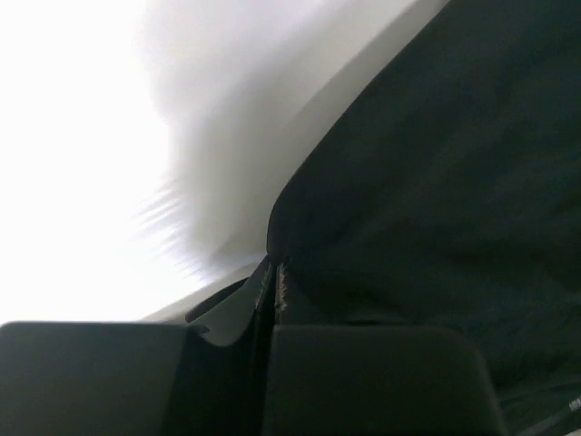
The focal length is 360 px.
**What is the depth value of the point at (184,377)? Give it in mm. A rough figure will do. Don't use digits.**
thirty-five millimetres

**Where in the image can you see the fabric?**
(436,182)

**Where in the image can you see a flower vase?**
no flower vase in view

